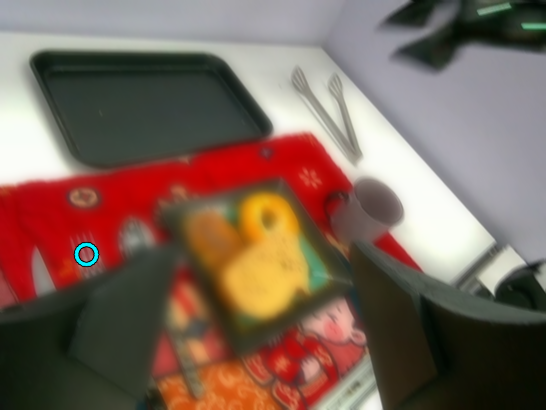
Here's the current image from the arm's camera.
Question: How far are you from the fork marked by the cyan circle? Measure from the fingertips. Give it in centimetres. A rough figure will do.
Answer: ~30 centimeters.

